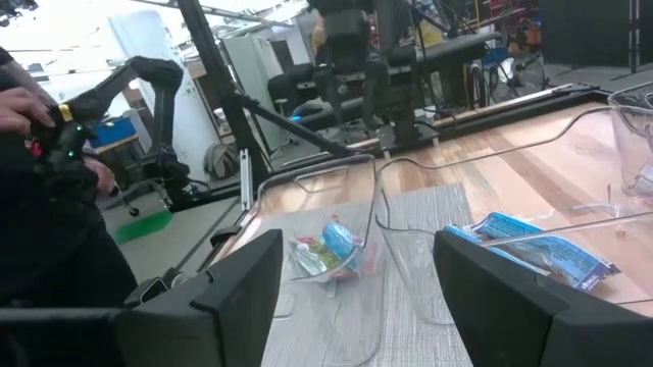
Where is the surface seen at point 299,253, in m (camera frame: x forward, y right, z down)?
(0.475, -0.040, 0.097)

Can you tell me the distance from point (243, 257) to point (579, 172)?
0.516 m

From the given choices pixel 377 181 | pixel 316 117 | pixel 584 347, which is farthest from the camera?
pixel 316 117

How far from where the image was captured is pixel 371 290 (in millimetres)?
372

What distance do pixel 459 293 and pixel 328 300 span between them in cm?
31.0

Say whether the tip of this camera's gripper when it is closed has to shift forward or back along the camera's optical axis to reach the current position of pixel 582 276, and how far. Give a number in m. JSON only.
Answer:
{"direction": "forward", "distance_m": 0.165}

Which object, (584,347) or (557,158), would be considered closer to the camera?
(584,347)

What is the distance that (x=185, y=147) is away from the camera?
440.2 cm

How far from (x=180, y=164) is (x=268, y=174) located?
0.840 ft

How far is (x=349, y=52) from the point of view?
0.459 meters

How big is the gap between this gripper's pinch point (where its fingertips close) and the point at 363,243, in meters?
0.358

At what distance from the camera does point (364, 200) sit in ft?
1.922

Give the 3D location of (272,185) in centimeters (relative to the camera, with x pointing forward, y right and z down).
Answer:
(81.6, -13.4, -0.1)

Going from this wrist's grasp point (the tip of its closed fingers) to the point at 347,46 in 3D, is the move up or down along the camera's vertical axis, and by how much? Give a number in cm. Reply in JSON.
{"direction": "up", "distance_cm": 21.0}

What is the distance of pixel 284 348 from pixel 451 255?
0.966 feet

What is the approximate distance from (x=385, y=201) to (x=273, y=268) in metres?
0.479

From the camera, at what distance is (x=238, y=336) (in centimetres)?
6.8

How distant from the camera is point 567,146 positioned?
0.526 metres

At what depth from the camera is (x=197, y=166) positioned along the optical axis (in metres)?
4.508

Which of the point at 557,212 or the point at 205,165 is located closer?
the point at 557,212

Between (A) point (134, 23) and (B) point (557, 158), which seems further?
(A) point (134, 23)

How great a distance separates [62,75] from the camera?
11.955 feet

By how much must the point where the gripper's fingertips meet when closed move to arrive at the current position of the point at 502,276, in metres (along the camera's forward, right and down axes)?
(-0.037, 0.028, 0.002)

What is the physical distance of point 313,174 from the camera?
31.30 inches

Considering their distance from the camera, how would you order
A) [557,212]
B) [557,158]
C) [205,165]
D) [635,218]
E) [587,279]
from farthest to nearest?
1. [205,165]
2. [557,158]
3. [557,212]
4. [635,218]
5. [587,279]

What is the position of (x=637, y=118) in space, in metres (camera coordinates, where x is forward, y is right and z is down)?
(0.316, 0.298, -0.064)

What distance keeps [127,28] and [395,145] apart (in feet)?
14.068
